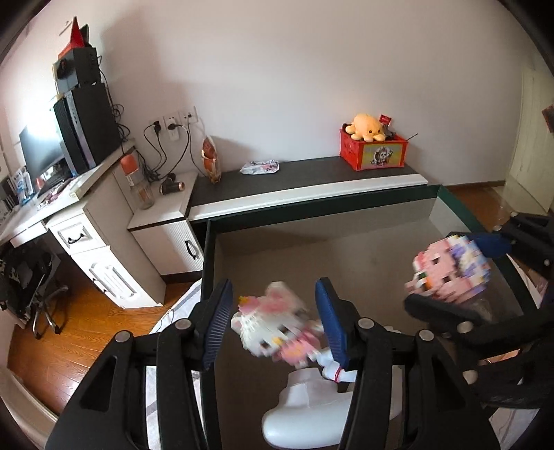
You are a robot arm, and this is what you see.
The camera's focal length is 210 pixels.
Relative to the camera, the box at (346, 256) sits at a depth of 21.2 cm.
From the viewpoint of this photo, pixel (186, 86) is 79.0 cm away.
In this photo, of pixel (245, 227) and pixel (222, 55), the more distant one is pixel (222, 55).
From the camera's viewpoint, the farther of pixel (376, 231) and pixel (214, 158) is pixel (214, 158).
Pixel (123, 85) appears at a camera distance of 69.0 cm.
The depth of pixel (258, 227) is 20.4 cm.
